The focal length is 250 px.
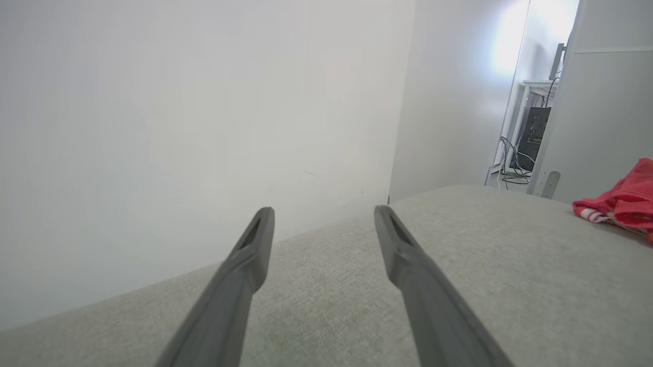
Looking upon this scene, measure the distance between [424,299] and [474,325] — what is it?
12 millimetres

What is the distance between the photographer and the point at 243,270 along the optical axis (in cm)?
7.6

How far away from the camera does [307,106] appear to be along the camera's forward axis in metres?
0.39

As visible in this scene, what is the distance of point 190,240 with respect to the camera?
32.6 cm

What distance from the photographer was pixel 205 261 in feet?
1.13

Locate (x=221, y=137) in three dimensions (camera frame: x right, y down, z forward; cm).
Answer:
(-13.4, -4.6, 32.2)

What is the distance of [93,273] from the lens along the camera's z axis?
262 mm

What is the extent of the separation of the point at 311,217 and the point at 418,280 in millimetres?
396

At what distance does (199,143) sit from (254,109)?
3.36 inches

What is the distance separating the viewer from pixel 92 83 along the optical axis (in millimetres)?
228

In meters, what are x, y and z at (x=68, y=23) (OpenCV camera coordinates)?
(-0.225, -0.131, 0.205)

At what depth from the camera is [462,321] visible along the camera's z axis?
0.06m

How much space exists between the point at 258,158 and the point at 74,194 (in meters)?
0.20

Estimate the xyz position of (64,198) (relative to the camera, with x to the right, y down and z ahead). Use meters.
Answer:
(-0.255, 0.024, 0.234)

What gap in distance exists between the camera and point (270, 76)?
34.4 centimetres

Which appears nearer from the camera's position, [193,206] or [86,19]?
[86,19]

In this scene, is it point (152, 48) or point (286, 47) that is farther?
point (286, 47)

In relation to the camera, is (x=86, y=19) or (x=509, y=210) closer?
(x=86, y=19)

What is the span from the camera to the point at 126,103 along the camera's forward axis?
25.0 cm

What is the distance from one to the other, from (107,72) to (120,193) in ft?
0.41

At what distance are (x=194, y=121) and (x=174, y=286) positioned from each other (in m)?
0.19
